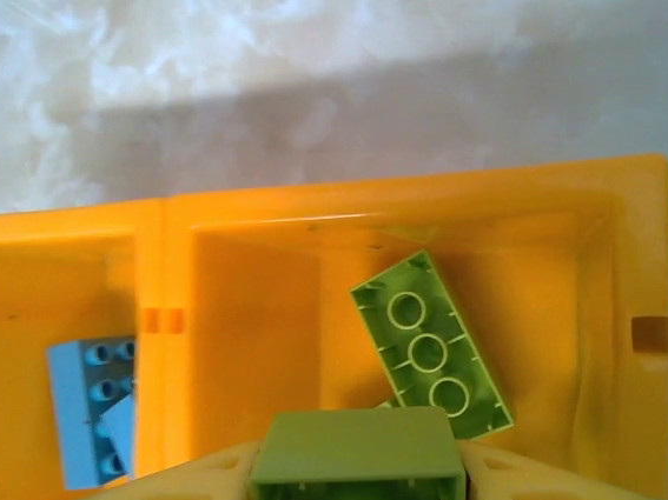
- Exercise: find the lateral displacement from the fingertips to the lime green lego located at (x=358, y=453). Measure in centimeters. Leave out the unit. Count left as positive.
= 0.1
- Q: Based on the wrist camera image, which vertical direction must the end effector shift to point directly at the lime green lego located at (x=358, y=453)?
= up
